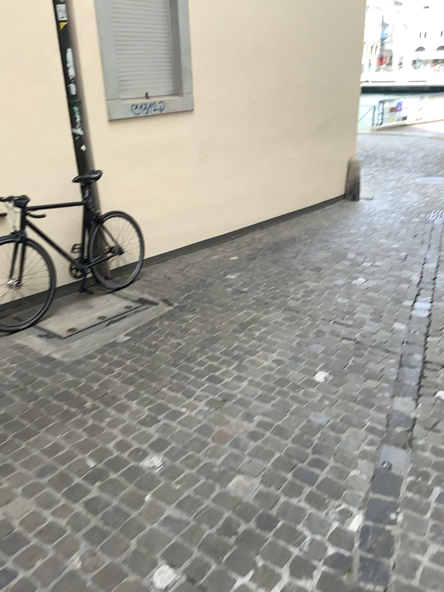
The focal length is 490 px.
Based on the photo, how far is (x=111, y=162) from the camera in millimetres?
4270

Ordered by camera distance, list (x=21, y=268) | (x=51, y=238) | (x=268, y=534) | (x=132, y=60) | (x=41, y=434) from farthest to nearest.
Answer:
(x=132, y=60), (x=51, y=238), (x=21, y=268), (x=41, y=434), (x=268, y=534)

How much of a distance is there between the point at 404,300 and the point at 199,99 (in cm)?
279

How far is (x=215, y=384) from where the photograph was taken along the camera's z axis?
2832 mm

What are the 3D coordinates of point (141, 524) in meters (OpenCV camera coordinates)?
(-0.30, 0.89, 1.85)

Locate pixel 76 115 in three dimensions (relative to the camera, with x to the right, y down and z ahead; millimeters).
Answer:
(-1145, -1376, 3883)

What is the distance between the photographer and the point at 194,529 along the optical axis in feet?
6.00

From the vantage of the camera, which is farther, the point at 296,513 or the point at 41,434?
the point at 41,434

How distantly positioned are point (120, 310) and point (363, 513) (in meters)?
2.52

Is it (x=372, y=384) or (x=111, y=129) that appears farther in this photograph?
(x=111, y=129)

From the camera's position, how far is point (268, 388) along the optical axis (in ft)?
9.15

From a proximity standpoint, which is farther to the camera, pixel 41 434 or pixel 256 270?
pixel 256 270

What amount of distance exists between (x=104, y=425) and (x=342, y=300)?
240 centimetres

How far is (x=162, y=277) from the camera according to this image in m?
4.61

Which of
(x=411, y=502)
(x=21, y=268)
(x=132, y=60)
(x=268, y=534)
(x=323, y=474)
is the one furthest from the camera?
(x=132, y=60)

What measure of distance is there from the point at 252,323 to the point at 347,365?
838mm

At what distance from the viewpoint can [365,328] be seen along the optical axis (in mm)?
3605

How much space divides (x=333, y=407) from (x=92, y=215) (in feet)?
8.04

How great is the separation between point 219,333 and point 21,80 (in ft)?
7.42

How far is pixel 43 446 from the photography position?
7.52ft

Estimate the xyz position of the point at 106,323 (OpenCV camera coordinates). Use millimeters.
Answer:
(-860, 257, 3680)

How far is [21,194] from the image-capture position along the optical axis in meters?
3.62

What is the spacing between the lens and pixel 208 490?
2020 mm
